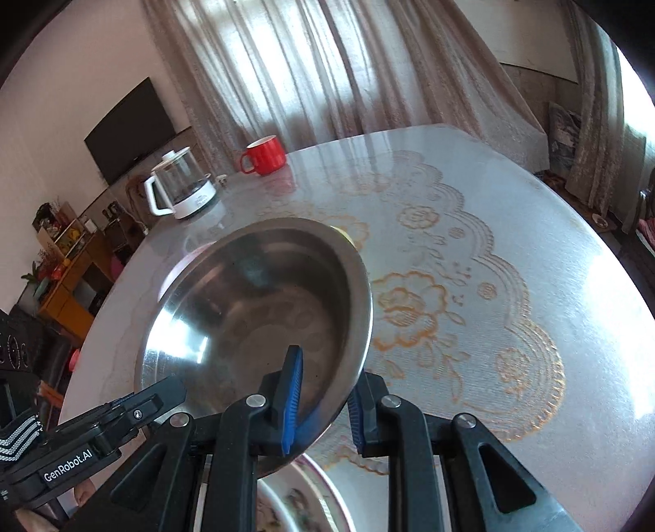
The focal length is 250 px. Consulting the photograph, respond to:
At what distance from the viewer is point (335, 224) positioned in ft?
1.135

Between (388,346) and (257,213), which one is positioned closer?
(388,346)

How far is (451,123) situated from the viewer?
1.139 metres

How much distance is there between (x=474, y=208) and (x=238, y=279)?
0.307 m

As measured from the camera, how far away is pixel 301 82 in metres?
1.224

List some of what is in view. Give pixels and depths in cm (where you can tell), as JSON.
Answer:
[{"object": "table", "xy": [512, 287], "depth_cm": 19.6}, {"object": "floral plate", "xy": [287, 508]}]

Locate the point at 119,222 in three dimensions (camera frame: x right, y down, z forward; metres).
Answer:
(-1.985, -0.626, 1.826)

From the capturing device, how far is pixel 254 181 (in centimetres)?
59.0

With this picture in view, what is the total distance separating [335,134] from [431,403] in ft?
5.773

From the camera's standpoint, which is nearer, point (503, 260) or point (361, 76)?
point (503, 260)

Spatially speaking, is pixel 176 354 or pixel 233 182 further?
pixel 233 182

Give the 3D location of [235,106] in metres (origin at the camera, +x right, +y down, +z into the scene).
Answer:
(-0.594, -1.236, 1.334)

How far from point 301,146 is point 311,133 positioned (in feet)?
0.397

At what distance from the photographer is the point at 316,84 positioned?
1243 mm

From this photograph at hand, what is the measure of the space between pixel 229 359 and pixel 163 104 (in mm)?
2131

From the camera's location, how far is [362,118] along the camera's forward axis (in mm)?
1376

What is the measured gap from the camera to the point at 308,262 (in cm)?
16.2

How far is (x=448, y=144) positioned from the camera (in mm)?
451
